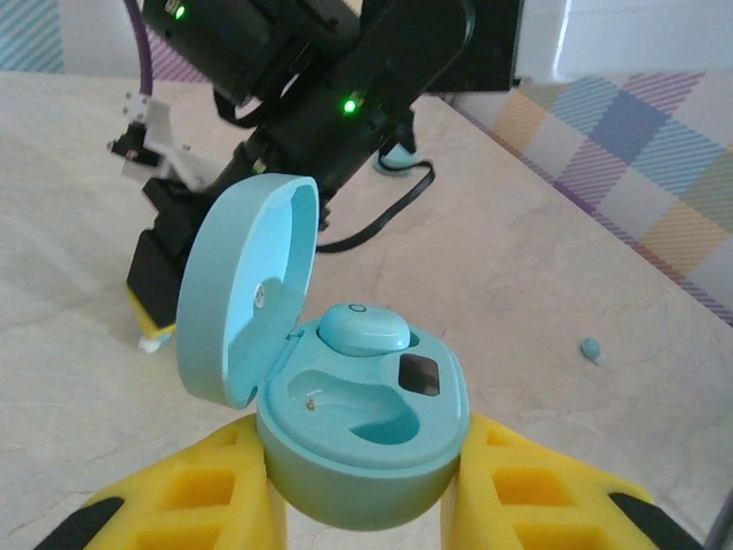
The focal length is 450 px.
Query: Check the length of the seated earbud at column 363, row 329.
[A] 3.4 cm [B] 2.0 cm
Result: B
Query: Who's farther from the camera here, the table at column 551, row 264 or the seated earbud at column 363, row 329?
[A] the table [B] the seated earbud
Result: A
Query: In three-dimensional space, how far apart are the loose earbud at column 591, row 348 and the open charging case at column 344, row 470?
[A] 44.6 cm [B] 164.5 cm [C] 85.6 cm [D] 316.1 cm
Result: A
